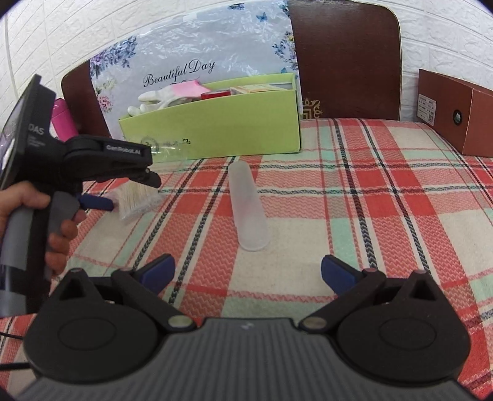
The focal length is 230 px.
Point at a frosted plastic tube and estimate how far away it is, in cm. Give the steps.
Position in the image: (250, 220)
Endpoints: (232, 209), (261, 202)
Apparent size = √((261 − 232)² + (209 − 202)²) = 30 px
Physical size ≈ 3.0 cm
Depth = focal length × physical size ÷ apparent size = 230 × 3.0 ÷ 30 = 23.0 cm
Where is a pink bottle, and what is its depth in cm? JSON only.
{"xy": [62, 121], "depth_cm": 45.6}
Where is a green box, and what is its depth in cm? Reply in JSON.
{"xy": [261, 123], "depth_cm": 28.5}
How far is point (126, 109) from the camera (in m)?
0.471
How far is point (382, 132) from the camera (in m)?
0.317
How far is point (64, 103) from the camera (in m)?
0.446
